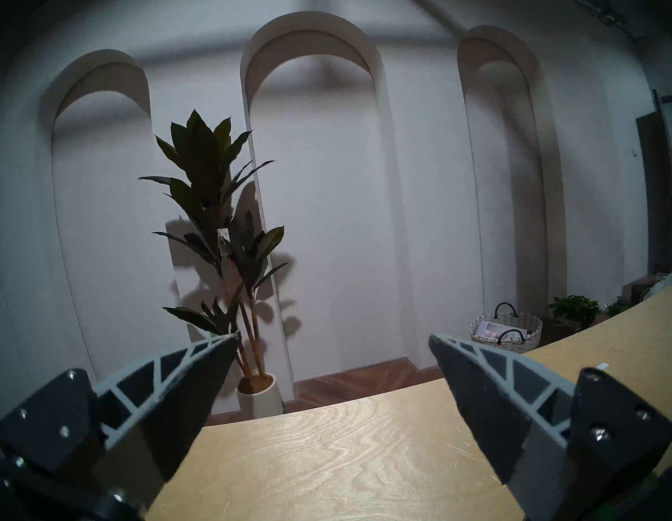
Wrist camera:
Prompt: Find the difference in distance from the camera, point [281, 397] versus point [233, 114]. (in m) Digits only.
Response: 0.22

Prompt: between point [351, 517] and point [367, 106] which is further from camera
Response: point [367, 106]

Prompt: So how far away from us is point [230, 465] in this picture? (in m) Digits only.
Response: 0.29

Prompt: Which object lies further away from the lens, point [257, 335] or point [585, 250]?
Response: point [585, 250]

Prompt: How far from point [281, 397] is point [233, 114]? (in m) Digits only.
Response: 1.59

Prompt: How far apart are point [367, 106] and point [351, 517] in real space, point to point? (in m) Digits only.
Response: 1.87

Prompt: Please determine how far apart point [230, 465] and point [257, 335] are. (in m) Digits only.
Response: 1.20

